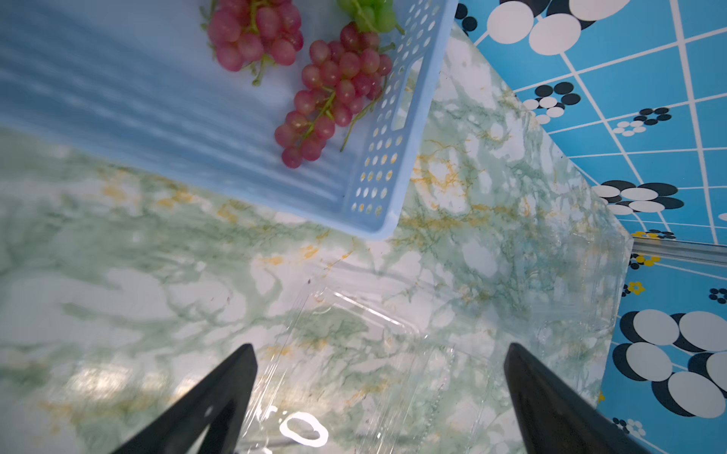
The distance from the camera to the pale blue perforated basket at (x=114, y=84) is 179 mm.
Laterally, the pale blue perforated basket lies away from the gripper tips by 185 mm to the left.
